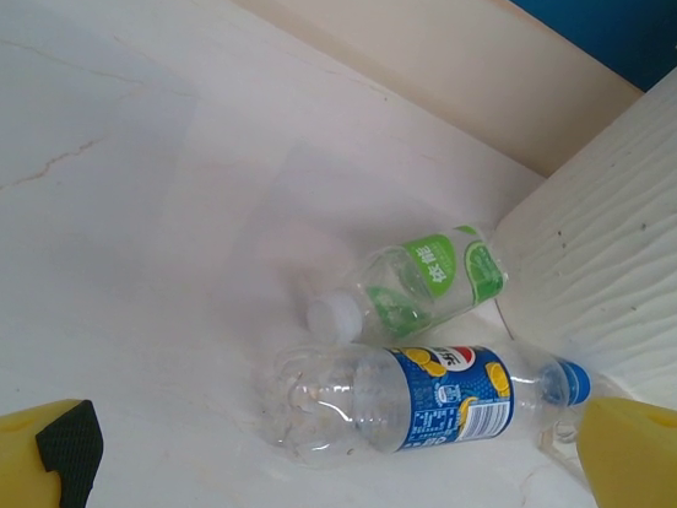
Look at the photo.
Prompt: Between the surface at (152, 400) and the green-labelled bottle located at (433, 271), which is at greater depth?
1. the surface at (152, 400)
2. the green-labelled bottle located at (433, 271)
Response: 2. the green-labelled bottle located at (433, 271)

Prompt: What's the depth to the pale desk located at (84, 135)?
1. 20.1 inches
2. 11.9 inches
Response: 2. 11.9 inches

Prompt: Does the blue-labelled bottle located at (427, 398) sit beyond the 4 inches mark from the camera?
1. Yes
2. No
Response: 1. Yes

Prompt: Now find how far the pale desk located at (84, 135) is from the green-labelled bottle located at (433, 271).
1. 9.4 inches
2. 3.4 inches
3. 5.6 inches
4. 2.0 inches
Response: 1. 9.4 inches

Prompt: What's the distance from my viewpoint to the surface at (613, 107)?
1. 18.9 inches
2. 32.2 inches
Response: 1. 18.9 inches

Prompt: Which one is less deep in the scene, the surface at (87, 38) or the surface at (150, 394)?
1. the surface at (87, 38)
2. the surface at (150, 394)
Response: 2. the surface at (150, 394)

